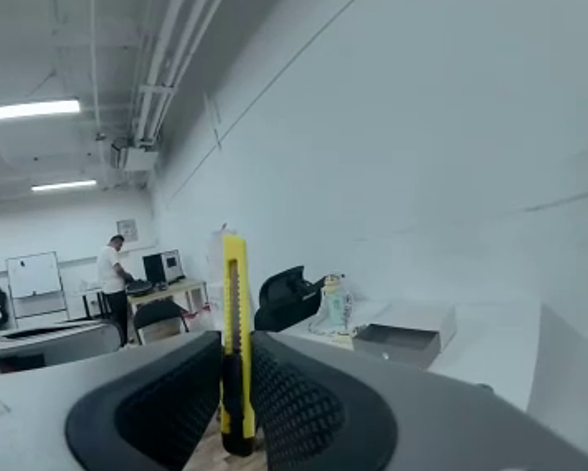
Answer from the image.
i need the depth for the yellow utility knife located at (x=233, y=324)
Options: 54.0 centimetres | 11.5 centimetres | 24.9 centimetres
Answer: 11.5 centimetres
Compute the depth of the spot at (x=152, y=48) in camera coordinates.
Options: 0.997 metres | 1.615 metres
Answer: 1.615 metres
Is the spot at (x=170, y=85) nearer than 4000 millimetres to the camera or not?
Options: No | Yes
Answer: Yes
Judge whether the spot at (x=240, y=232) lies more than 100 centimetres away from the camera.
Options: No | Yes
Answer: Yes
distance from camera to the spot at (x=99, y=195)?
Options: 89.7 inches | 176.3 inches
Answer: 176.3 inches
